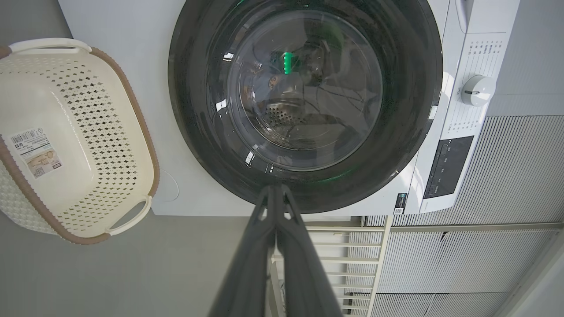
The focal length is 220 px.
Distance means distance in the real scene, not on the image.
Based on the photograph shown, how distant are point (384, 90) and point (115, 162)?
543mm

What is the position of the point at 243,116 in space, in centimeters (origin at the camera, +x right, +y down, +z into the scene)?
(-7.8, -7.7, 44.2)

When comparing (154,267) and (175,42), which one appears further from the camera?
(154,267)

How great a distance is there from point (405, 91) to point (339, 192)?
0.696ft

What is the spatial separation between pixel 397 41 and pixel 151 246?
2.408 ft

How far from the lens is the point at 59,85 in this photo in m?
0.357

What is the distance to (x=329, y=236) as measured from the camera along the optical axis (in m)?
1.727

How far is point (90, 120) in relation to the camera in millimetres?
403

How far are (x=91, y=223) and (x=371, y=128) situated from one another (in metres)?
0.506

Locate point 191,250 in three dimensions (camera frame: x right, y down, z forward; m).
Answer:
(-0.331, 0.357, 0.783)

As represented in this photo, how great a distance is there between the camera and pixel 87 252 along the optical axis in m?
0.403

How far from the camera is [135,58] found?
15.07 inches

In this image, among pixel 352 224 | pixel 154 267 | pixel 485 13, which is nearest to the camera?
pixel 485 13

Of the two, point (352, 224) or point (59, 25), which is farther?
point (352, 224)

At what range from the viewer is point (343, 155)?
0.418 m

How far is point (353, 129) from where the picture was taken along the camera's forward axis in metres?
0.414

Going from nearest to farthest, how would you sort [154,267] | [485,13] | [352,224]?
[485,13], [154,267], [352,224]

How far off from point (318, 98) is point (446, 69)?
0.209m

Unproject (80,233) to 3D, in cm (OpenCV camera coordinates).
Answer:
(-30.3, 12.0, 30.9)

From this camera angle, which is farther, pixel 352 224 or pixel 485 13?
pixel 352 224

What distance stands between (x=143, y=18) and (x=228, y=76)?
0.166 metres

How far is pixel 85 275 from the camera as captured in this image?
1.294 feet

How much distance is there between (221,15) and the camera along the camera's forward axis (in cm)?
31.9
